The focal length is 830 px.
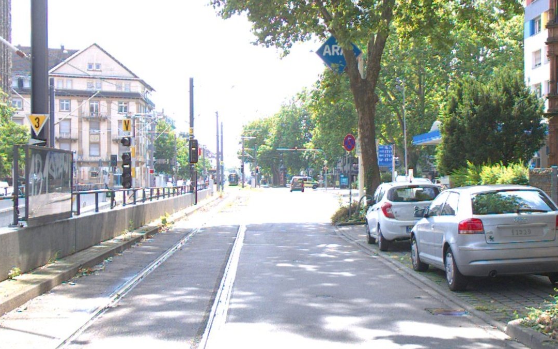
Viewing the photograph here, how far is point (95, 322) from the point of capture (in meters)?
9.05

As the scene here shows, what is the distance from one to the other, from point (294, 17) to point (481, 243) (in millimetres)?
21339

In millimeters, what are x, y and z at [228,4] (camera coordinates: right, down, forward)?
(-1826, -5874, 30226)

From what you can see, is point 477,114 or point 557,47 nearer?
point 477,114

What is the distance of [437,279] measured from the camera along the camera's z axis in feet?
42.3

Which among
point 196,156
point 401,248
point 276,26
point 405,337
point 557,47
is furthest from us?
point 196,156

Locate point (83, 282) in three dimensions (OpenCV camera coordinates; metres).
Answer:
(-2.95, 1.55, 12.59)

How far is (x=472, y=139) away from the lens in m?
40.0

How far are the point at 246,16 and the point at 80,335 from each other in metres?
24.3

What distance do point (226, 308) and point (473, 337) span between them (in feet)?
10.3

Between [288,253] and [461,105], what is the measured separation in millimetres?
25737

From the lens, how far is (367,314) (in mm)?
9760

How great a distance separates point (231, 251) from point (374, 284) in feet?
21.4

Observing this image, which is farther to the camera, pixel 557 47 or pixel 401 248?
pixel 557 47

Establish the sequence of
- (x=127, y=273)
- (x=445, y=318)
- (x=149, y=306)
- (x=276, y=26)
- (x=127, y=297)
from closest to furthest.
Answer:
(x=445, y=318) → (x=149, y=306) → (x=127, y=297) → (x=127, y=273) → (x=276, y=26)

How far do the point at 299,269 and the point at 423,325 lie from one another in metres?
5.82

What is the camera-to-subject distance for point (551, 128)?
4339 cm

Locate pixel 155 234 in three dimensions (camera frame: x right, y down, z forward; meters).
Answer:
(-3.45, 1.61, 23.25)

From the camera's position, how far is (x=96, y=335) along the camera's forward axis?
8374 millimetres

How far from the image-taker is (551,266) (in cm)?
1143

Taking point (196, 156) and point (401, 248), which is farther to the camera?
point (196, 156)

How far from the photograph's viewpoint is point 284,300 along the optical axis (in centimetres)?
1067

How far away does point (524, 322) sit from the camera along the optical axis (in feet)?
27.8
